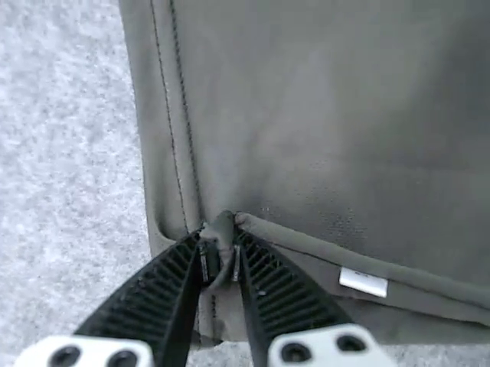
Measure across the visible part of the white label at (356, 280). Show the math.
True span ≈ 1.8 cm
Edge pixels: (339, 275), (386, 289)
Span in pixels = √((386 - 339)² + (289 - 275)²) = 49 px
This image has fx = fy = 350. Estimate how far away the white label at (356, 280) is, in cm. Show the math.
Distance = focal length · true span / span in pixels = 350 · 1.8 / 49 = 12.9 cm
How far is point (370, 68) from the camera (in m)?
0.126
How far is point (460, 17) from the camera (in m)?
0.122
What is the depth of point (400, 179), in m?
0.128
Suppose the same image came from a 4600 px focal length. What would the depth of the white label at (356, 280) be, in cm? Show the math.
Distance = focal length · true span / span in pixels = 4600 · 1.8 / 49 = 169.0 cm
